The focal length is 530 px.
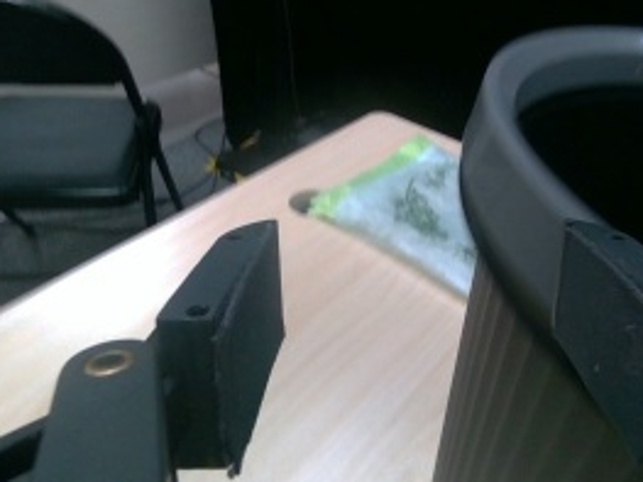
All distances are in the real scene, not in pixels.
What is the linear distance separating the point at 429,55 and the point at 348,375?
4.115ft

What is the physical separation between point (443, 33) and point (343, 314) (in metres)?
1.165

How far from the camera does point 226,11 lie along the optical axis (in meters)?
1.452

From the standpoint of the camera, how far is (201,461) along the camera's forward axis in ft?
0.247

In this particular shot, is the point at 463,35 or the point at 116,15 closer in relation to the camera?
the point at 463,35

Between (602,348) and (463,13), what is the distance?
1.436 m

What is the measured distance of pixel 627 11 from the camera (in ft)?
3.534

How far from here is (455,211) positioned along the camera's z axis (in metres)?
0.586

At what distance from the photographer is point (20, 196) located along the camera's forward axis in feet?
3.314

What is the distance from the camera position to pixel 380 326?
46.4 centimetres

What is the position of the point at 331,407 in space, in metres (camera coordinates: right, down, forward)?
(0.008, 0.125, 0.402)

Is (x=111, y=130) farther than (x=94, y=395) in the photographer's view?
Yes

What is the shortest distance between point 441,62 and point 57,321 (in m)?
1.272

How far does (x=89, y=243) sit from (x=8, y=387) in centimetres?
117.4

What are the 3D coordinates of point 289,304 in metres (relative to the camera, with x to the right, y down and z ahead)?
(-0.027, 0.057, 0.481)

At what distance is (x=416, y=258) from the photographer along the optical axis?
53.3 cm

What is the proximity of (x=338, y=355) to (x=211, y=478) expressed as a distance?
5.21 inches

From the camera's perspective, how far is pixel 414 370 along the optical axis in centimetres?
43.0

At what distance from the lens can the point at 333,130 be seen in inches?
73.78

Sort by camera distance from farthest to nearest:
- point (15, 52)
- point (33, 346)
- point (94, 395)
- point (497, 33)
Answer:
point (497, 33)
point (15, 52)
point (33, 346)
point (94, 395)

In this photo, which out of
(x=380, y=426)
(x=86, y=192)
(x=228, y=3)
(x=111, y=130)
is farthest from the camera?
(x=228, y=3)

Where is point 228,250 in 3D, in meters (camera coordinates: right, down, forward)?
(-0.015, 0.002, 0.092)

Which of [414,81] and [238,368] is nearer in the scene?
[238,368]
